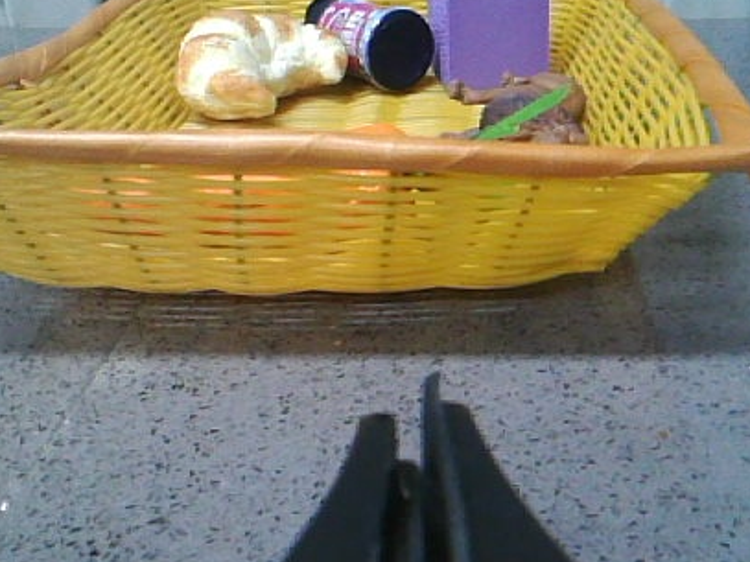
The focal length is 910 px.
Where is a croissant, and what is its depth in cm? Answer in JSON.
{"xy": [244, 59], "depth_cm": 48.0}
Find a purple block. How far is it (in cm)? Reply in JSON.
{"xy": [489, 11], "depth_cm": 50.4}
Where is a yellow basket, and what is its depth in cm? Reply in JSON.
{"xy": [56, 161], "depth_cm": 25.8}
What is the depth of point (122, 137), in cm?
25.3
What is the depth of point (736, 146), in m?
0.251
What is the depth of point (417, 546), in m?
0.091
